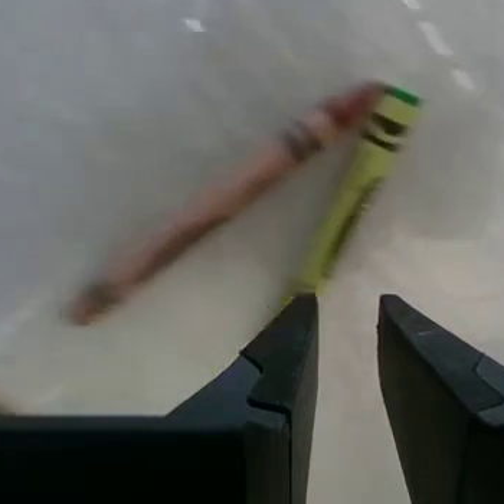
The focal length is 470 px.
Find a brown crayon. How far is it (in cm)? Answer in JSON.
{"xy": [317, 130], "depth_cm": 10.8}
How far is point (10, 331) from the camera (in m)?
0.124
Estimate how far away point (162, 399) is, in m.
0.136
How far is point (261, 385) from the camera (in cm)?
6.4
